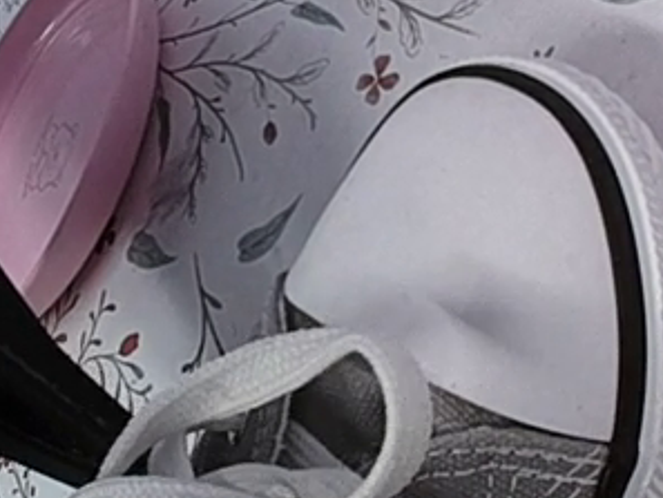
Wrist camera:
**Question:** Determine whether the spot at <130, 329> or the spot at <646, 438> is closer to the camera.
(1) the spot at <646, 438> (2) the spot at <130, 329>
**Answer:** 1

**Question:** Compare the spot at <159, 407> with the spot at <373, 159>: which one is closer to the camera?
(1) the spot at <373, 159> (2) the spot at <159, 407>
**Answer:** 2

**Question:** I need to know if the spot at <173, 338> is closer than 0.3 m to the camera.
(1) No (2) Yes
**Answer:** 2

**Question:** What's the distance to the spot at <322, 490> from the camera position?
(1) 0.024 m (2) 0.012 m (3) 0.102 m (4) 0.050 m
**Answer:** 3

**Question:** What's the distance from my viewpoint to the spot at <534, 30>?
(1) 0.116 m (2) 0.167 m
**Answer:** 2

